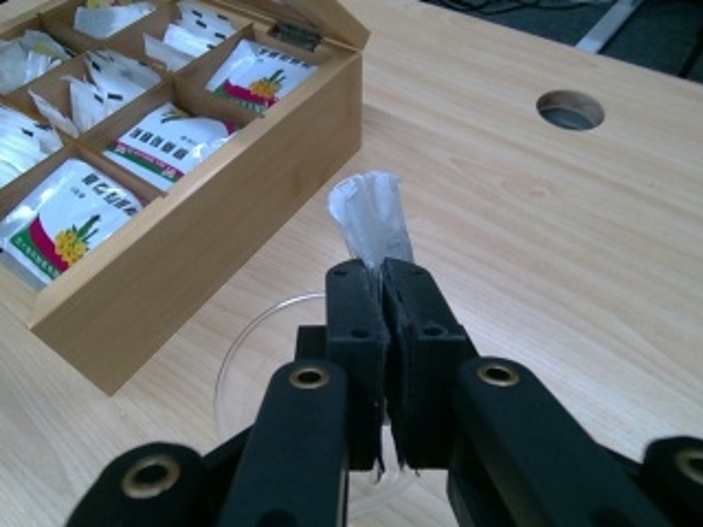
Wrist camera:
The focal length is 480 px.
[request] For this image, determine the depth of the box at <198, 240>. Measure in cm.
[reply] 23.9 cm
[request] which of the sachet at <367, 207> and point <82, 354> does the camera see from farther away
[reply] point <82, 354>
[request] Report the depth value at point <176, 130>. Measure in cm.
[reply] 25.3 cm
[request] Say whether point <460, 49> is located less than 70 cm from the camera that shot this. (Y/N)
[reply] Y
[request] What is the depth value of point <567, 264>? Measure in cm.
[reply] 28.8 cm
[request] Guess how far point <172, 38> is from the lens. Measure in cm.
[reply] 32.1 cm
